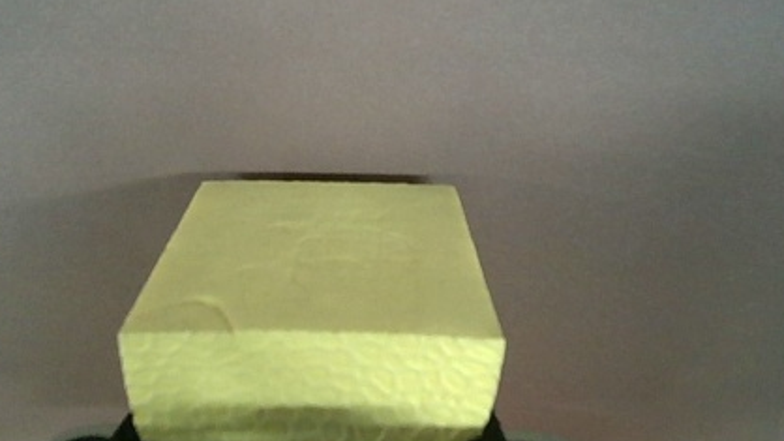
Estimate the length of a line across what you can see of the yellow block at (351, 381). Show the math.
True size ≈ 5.9 cm
Edges: (124, 381), (497, 381)
Size in pixels = 497 - 124 = 373 px
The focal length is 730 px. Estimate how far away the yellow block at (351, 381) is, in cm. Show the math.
Distance = focal length · true size / size in pixels = 730 · 5.9 / 373 = 11.5 cm
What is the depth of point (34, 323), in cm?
19.2
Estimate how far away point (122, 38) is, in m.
0.17
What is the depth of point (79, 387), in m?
0.20
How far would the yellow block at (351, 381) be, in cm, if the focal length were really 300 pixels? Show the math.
Distance = focal length · true size / size in pixels = 300 · 5.9 / 373 = 4.7 cm
